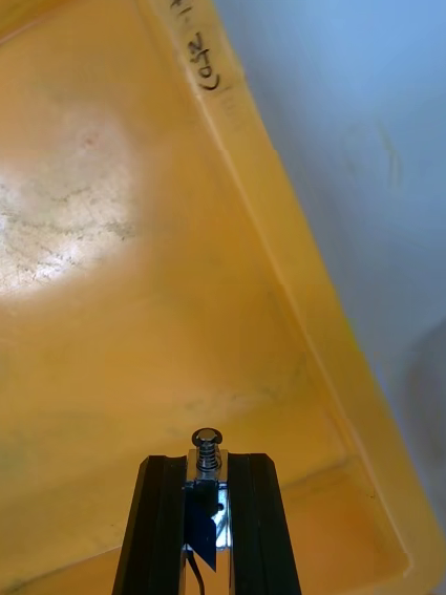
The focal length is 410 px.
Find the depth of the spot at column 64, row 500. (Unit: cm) ~24.7 cm
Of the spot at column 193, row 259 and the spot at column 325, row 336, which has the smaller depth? the spot at column 325, row 336
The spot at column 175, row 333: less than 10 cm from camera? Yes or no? no
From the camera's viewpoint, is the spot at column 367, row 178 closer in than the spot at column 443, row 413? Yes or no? yes
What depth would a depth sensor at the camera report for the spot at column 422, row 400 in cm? ~22.9 cm
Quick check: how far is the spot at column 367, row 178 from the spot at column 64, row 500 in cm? ~24.6 cm
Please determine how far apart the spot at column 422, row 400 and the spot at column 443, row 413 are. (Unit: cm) ~1.5 cm
